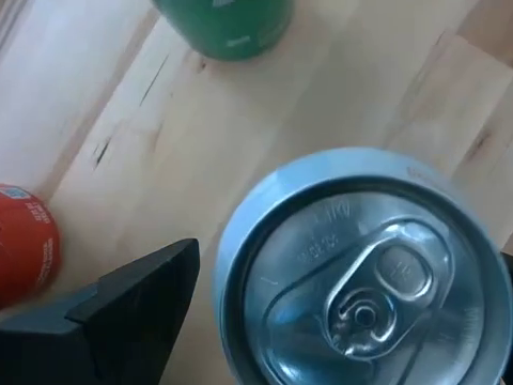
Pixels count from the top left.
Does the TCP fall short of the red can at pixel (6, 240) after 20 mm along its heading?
Yes
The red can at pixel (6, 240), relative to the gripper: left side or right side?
Left
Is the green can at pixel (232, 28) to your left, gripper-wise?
Yes
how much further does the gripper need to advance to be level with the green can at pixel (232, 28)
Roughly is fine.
6 cm
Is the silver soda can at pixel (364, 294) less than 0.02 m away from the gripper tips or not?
No
